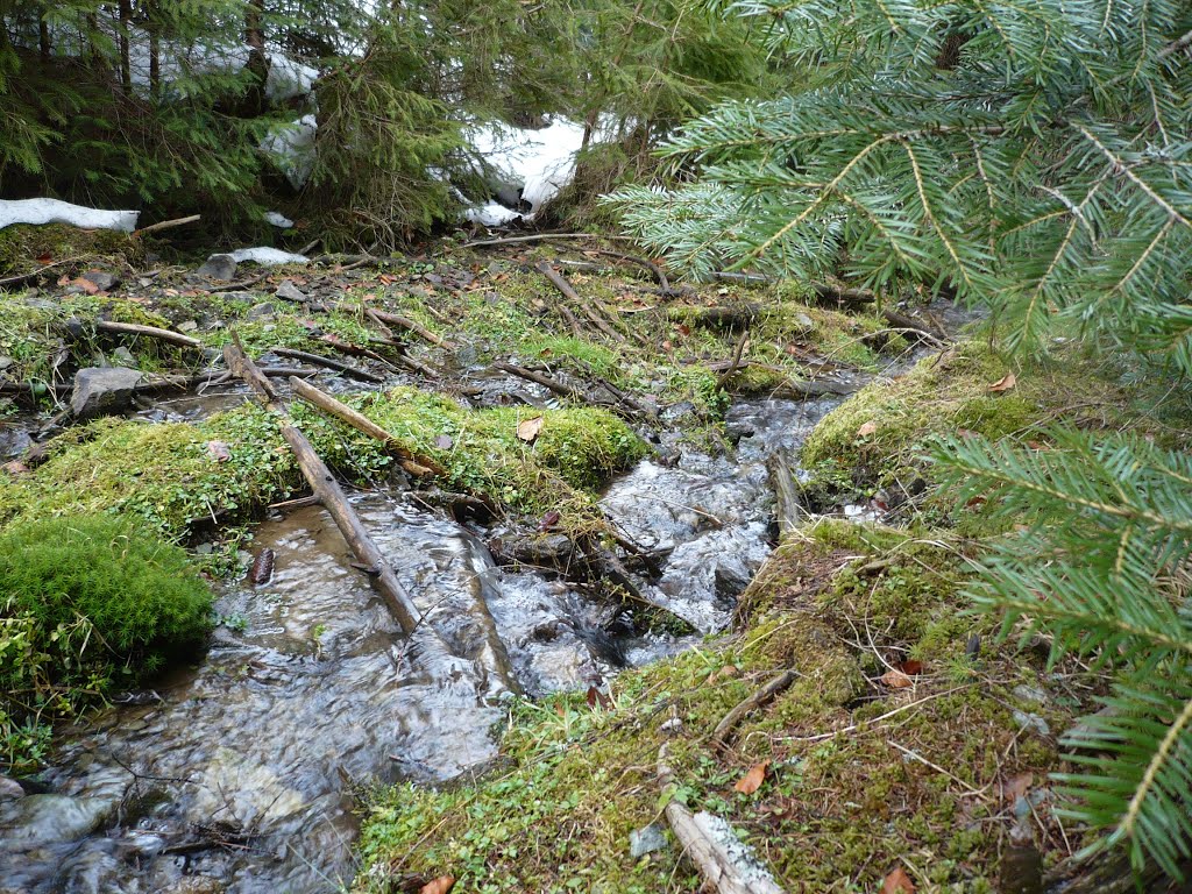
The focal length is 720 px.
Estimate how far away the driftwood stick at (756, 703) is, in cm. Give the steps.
Opposite edges: (709, 744), (793, 670)
Physical size ≈ 33.5 cm
Apparent size = √((793 - 709)² + (744 - 670)²) = 112 px
Distance = focal length · physical size / apparent size = 720 · 33.5 / 112 = 215.4 cm
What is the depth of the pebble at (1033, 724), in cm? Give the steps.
Opposite edges: (1012, 716), (1049, 728)
Physical size ≈ 9.8 cm
Apparent size = √((1049 - 1012)² + (728 - 716)²) = 39 px
Distance = focal length · physical size / apparent size = 720 · 9.8 / 39 = 180.9 cm
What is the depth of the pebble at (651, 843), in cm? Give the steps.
Opposite edges: (629, 847), (665, 832)
Physical size ≈ 10.2 cm
Apparent size = √((665 - 629)² + (847 - 832)²) = 39 px
Distance = focal length · physical size / apparent size = 720 · 10.2 / 39 = 188.3 cm
